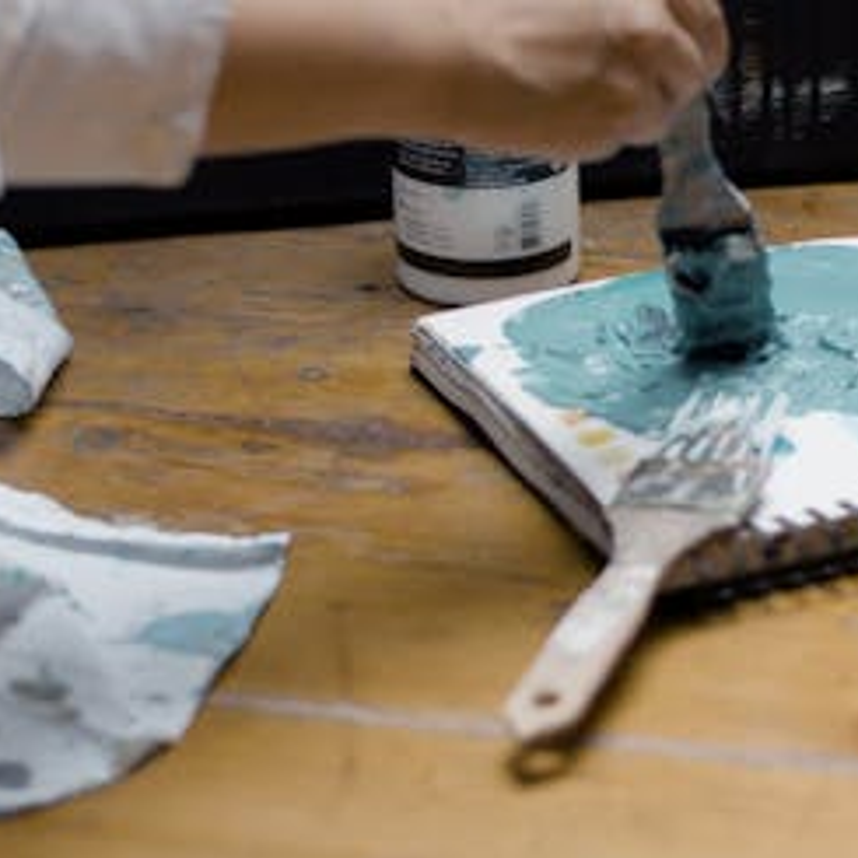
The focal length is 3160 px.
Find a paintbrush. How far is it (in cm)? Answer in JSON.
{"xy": [649, 548], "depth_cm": 113.7}
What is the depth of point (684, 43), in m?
1.144
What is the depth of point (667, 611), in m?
1.156
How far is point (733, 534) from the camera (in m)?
1.156
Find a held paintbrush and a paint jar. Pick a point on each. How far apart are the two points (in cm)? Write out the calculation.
Held paintbrush: pixel (709, 246), depth ≈ 125.7 cm
Paint jar: pixel (481, 222), depth ≈ 135.7 cm
Offset in the image plane ≈ 9.6 cm
Depth offset = 135.7 - 125.7 = 10.0 cm
Distance = √(offset in the image plane² + depth offset²) = √(9.6² + 10.0²) = 13.9 cm
